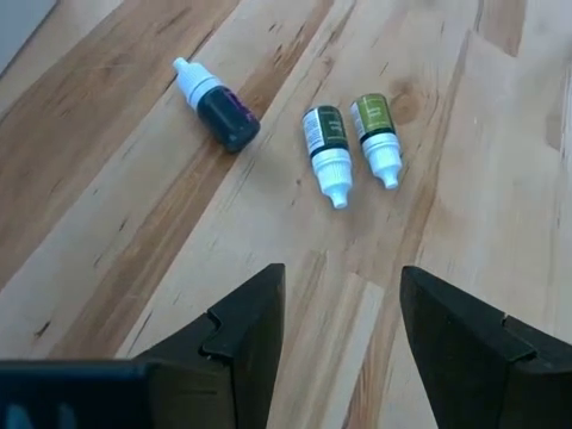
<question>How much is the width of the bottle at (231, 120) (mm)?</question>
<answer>That'd be about 17 millimeters.</answer>
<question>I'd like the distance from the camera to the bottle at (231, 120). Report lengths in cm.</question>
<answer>It's about 17.1 centimeters away.</answer>
